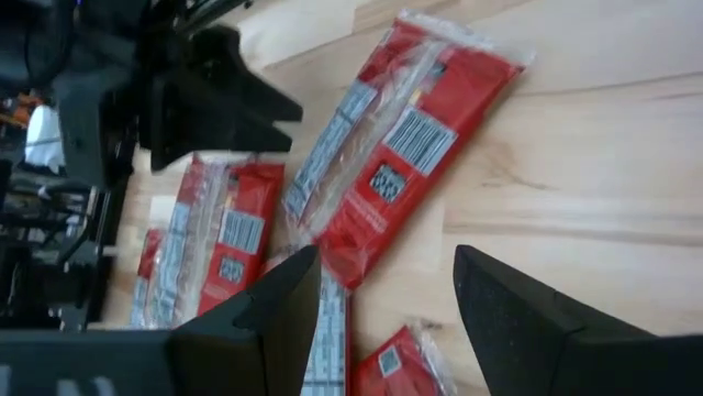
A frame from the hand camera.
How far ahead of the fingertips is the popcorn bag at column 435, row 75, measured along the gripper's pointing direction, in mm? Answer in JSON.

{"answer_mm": 123}

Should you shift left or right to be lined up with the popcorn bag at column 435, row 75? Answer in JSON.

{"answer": "right"}

